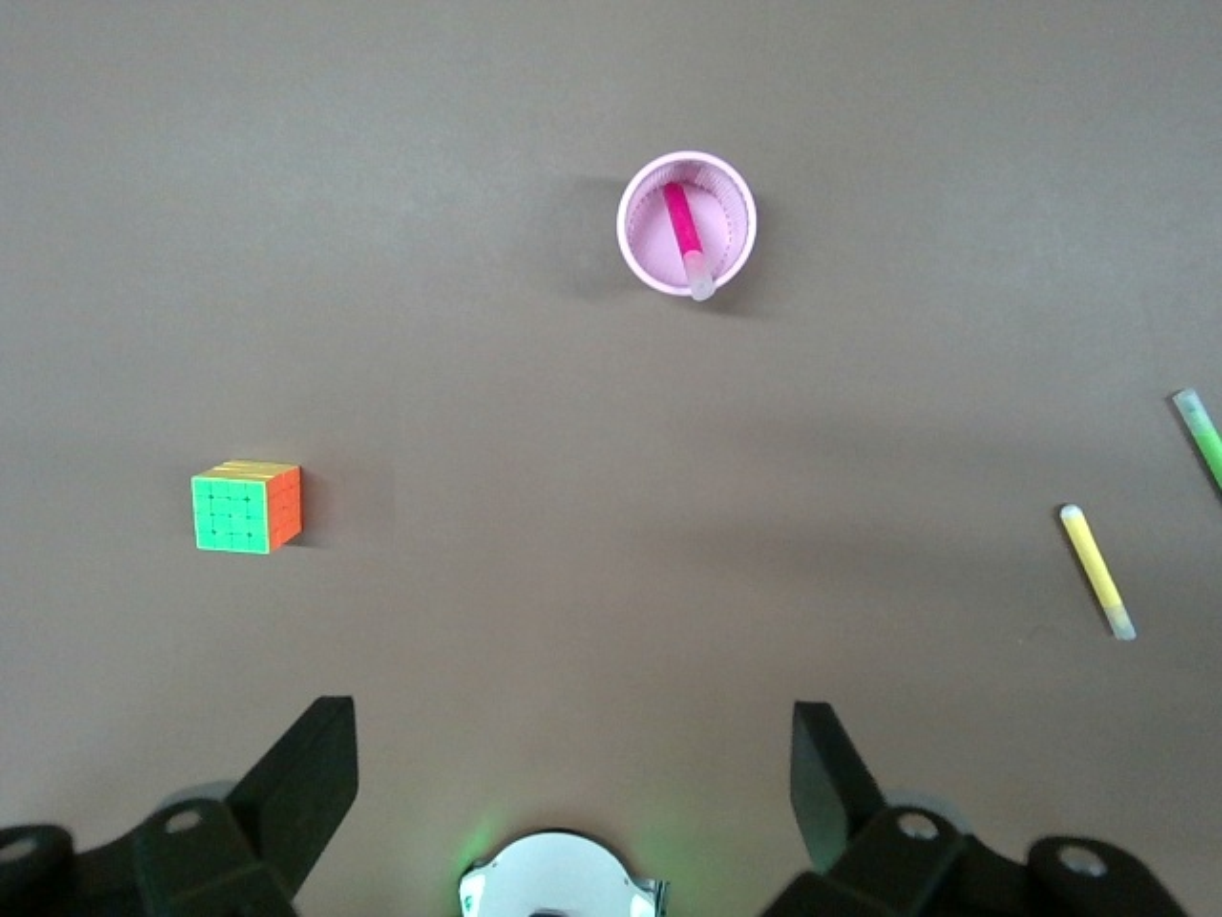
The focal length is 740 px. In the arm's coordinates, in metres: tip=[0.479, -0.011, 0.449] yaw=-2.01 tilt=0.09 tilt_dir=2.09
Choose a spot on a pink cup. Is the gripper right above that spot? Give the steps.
Pink cup: pixel (711, 176)
Going straight down, the gripper lands at: (633, 451)
Gap right in the image ≈ 0.059 m
Gap up in the image ≈ 0.199 m
Image right, in the arm's axes = (cos(yaw), sin(yaw)) = (cos(-2.01), sin(-2.01)) = (-0.425, -0.905)
Image up, in the arm's axes = (-sin(yaw), cos(yaw)) = (0.905, -0.425)
Move = gap right * image right + gap up * image up = 0.059 * (-0.425, -0.905) + 0.199 * (0.905, -0.425) = (0.155, -0.138) m
Goal = tip + move = (0.479, -0.011) + (0.155, -0.138) = (0.634, -0.149) m
Length of the move = sqrt(0.155^2 + (-0.138)^2) = 0.208 m
Lined up (within 0.02 m)? 0.208 >= 0.02, so no
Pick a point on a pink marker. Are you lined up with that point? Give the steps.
Pink marker: pixel (701, 285)
Going straight down, the gripper lands at: (633, 451)
Gap right in the image ≈ 0.049 m
Gap up in the image ≈ 0.124 m
Image right, in the arm's axes = (cos(yaw), sin(yaw)) = (cos(-2.01), sin(-2.01)) = (-0.425, -0.905)
Image up, in the arm's axes = (-sin(yaw), cos(yaw)) = (0.905, -0.425)
Move = gap right * image right + gap up * image up = 0.049 * (-0.425, -0.905) + 0.124 * (0.905, -0.425) = (0.091, -0.097) m
Goal = tip + move = (0.479, -0.011) + (0.091, -0.097) = (0.570, -0.108) m
Length of the move = sqrt(0.091^2 + (-0.097)^2) = 0.133 m
Lined up (within 0.02 m)? 0.133 >= 0.02, so no
